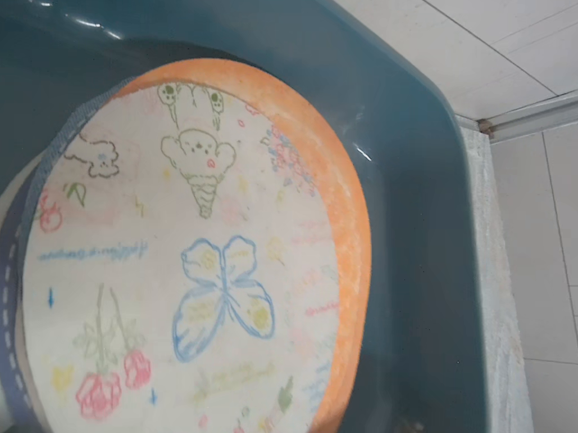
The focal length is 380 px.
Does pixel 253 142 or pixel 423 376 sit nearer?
pixel 253 142

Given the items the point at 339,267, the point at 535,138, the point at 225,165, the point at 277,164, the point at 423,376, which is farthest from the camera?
the point at 535,138

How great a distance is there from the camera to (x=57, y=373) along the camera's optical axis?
12.4 centimetres

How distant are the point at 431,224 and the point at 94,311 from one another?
0.249m

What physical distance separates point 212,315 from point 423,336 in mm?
183

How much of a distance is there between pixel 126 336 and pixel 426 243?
0.234m

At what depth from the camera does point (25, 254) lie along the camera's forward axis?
120 mm

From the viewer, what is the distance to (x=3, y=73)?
0.455 feet

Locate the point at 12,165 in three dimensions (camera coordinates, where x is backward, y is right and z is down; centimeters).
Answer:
(-13.9, -11.5, -2.0)

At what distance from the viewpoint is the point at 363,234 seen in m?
0.277

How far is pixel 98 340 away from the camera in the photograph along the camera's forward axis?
136 mm

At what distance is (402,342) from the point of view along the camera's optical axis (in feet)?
1.009

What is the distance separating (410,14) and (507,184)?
404 mm

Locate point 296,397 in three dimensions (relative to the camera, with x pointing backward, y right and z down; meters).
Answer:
(-0.217, 0.003, 0.096)

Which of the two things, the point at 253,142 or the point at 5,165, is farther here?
the point at 253,142

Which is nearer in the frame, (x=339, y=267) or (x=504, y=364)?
(x=339, y=267)

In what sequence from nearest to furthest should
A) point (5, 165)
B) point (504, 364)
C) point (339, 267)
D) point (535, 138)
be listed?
point (5, 165) → point (339, 267) → point (504, 364) → point (535, 138)

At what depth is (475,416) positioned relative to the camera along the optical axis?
273 millimetres

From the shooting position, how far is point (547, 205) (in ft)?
1.939

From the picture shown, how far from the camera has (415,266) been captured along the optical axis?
311 mm

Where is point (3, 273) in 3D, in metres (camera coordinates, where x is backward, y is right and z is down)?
(-0.123, -0.105, 0.020)

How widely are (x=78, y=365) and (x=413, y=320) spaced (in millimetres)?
245

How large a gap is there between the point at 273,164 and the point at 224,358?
0.339 feet
